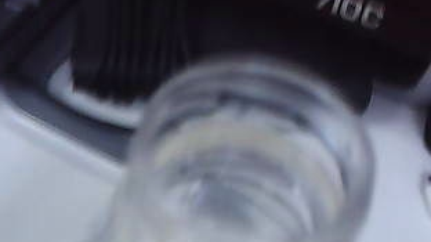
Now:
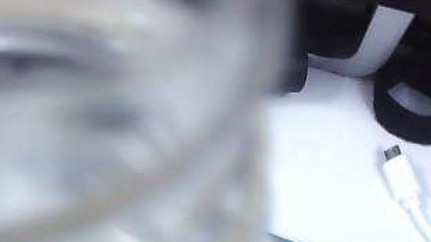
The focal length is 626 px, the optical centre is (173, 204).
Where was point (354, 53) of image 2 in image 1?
[413, 86]
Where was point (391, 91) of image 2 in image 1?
out of view
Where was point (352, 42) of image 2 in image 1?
[413, 78]
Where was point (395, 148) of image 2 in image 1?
out of view
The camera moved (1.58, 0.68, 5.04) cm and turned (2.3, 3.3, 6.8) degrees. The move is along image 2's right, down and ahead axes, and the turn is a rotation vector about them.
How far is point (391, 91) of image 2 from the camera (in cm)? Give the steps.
Same point in image 1: out of view, so can't triangulate
Depth ≈ 27.1 cm
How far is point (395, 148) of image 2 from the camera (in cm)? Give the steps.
Same point in image 1: out of view, so can't triangulate
Depth ≈ 25.3 cm
